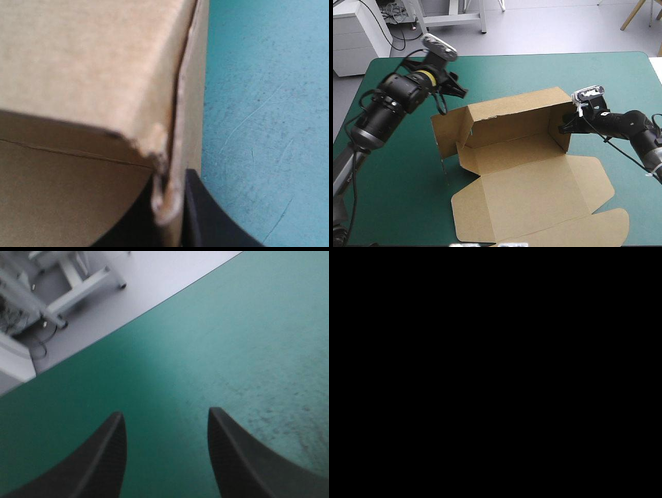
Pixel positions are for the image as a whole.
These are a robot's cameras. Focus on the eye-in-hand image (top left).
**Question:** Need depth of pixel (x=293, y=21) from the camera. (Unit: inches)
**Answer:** 12.3 inches

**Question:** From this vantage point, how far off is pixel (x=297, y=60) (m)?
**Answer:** 0.291 metres

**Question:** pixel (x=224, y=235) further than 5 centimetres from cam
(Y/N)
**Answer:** Y

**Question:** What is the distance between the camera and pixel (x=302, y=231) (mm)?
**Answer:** 228 millimetres

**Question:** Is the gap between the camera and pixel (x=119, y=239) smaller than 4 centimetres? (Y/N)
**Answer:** N

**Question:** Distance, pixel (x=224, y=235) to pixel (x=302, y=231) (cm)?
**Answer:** 18.9 centimetres

